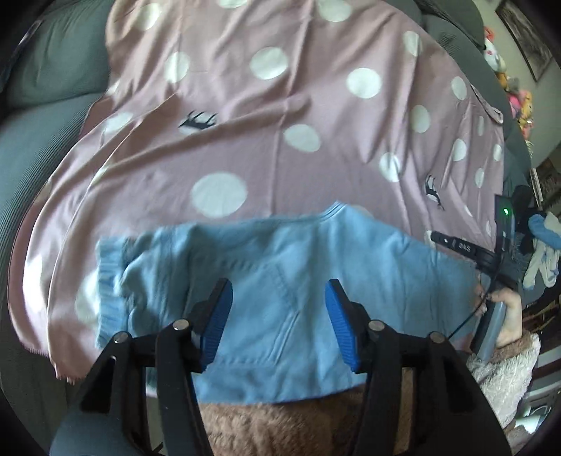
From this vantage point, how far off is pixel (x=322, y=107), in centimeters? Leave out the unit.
37.1

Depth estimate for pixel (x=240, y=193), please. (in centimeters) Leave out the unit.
26.8

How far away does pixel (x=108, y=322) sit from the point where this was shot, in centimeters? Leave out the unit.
11.4

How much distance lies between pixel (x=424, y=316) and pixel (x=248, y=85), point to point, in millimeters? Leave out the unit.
505

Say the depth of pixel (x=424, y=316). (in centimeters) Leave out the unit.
25.9

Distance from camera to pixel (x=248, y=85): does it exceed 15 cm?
Yep

